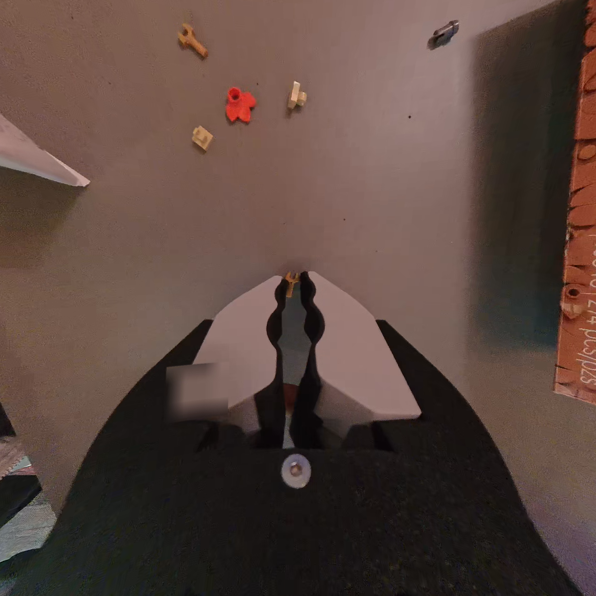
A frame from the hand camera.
Q: Distance of pixel 76,296 from the lens?
(1) 0.080 metres (2) 0.147 metres
A: (2) 0.147 metres
Q: Estimate the real-world distance between the table at 322,161 and pixel 76,296.
(1) 0.066 metres (2) 0.103 metres (3) 0.252 metres (4) 0.161 metres
A: (4) 0.161 metres
Q: So which is further, the table at 322,161 or pixel 80,458?
(1) the table at 322,161 (2) pixel 80,458
A: (2) pixel 80,458
Q: What depth does the camera see pixel 244,151 at?
(1) 0.224 metres (2) 0.132 metres (3) 0.380 metres (4) 0.078 metres
A: (2) 0.132 metres
Q: camera to pixel 48,144 distance pls
(1) 0.131 metres (2) 0.062 metres
A: (1) 0.131 metres
Q: Depth to pixel 388,68, please.
(1) 0.125 metres (2) 0.271 metres (3) 0.586 metres
A: (1) 0.125 metres
